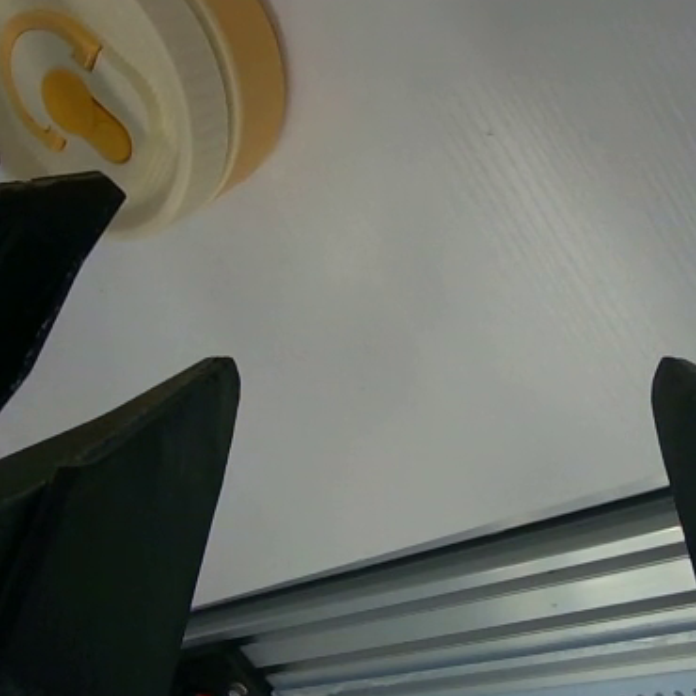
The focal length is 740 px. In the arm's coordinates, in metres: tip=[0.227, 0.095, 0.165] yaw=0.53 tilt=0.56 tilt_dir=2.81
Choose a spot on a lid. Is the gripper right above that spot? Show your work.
Lid: pixel (87, 66)
Where the gripper would land: (602, 163)
Error right in the image ≈ -0.171 m
Error up in the image ≈ 0.038 m
Image right, in the arm's axes = (cos(yaw), sin(yaw)) = (cos(0.53), sin(0.53)) = (0.863, 0.506)
Image up, in the arm's axes = (-sin(yaw), cos(yaw)) = (-0.506, 0.863)
Move = error right * image right + error up * image up = -0.171 * (0.863, 0.506) + 0.038 * (-0.506, 0.863) = (-0.167, -0.054) m
New position = tip + move = (0.227, 0.095) + (-0.167, -0.054) = (0.060, 0.041) m
Length of the move = sqrt((-0.167)^2 + (-0.054)^2) = 0.176 m
Lined up (within 0.02 m)? 0.176 >= 0.02, so no
